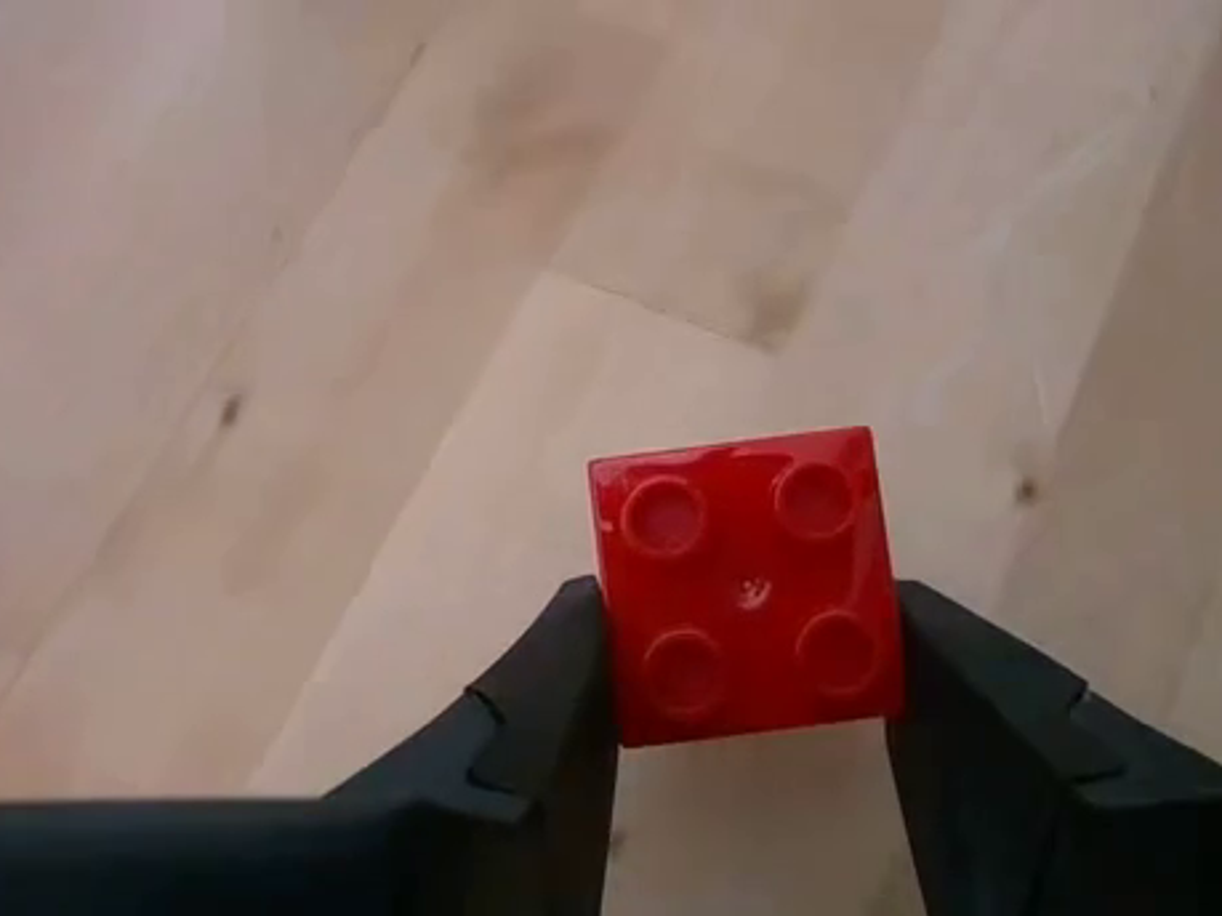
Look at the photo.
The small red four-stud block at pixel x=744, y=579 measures 3.1 cm across.
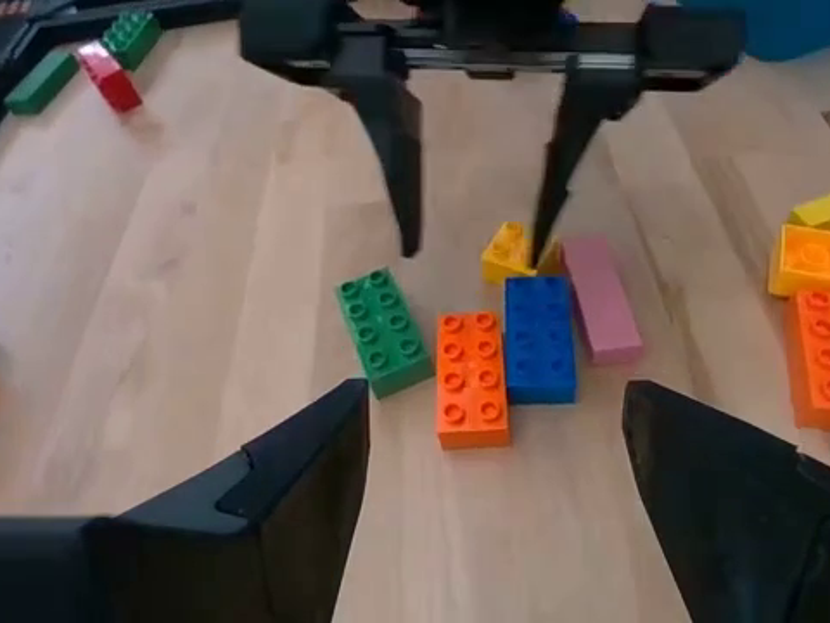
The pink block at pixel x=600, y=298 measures 2.6 cm across.
